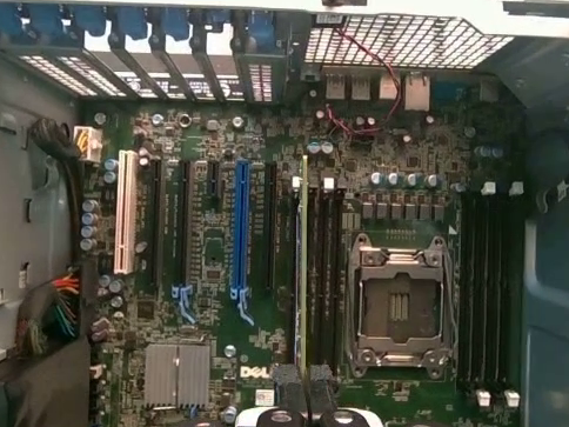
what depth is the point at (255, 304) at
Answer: 33.6cm
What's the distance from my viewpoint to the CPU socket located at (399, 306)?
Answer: 33.6cm
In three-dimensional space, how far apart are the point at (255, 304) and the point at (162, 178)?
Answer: 11.2cm
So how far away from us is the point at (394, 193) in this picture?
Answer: 33.8cm
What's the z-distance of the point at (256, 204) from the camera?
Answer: 33.6cm
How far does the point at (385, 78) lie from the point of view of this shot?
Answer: 31.0cm
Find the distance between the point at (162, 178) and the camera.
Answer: 32.9cm
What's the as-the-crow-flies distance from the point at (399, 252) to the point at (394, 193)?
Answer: 4.3cm
